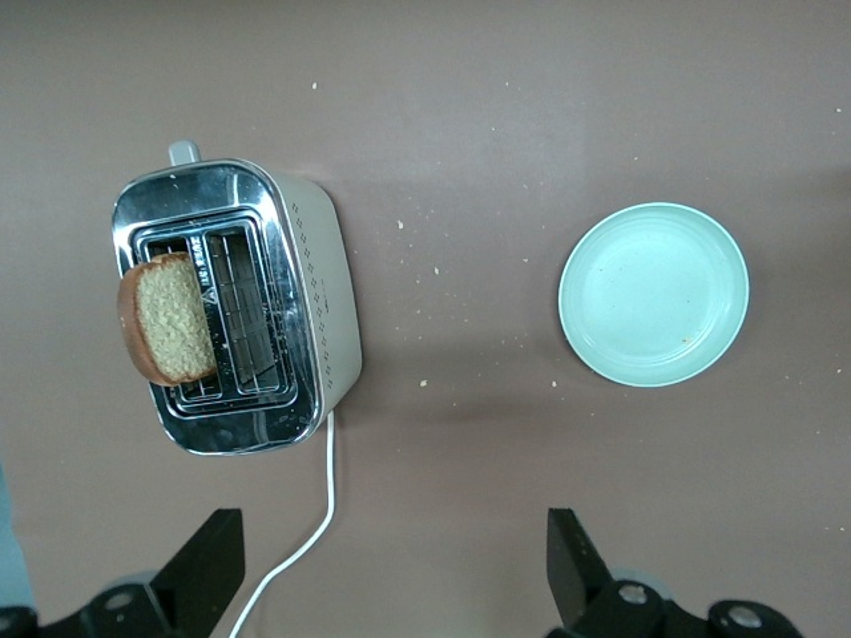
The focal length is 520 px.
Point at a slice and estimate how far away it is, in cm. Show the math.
Pixel: (166, 319)
Edges: (150, 262), (177, 384)
Apparent size = sqrt((177 - 150)^2 + (384 - 262)^2) = 125 px
True size ≈ 9.9 cm
Distance = focal length * true size / apparent size = 520 * 9.9 / 125 = 41.2 cm
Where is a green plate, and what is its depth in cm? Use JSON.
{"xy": [653, 294], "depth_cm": 56.4}
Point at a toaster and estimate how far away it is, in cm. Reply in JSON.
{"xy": [237, 306], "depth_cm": 44.5}
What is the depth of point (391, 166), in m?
0.570
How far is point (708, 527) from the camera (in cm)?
61.1
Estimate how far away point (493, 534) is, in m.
0.636
